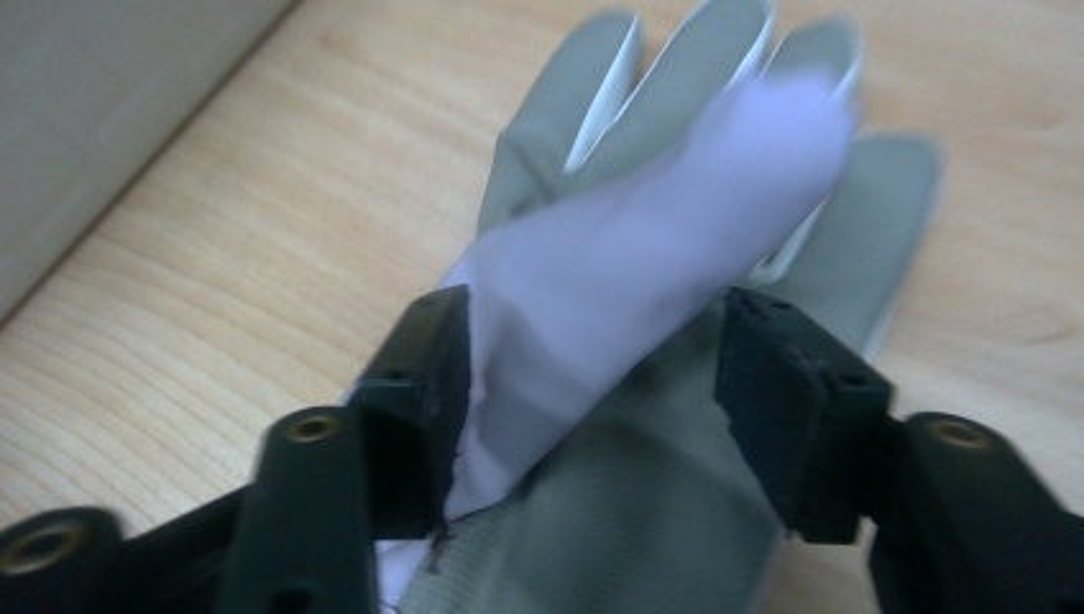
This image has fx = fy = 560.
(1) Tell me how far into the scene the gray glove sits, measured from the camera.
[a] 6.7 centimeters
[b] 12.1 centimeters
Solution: [b]
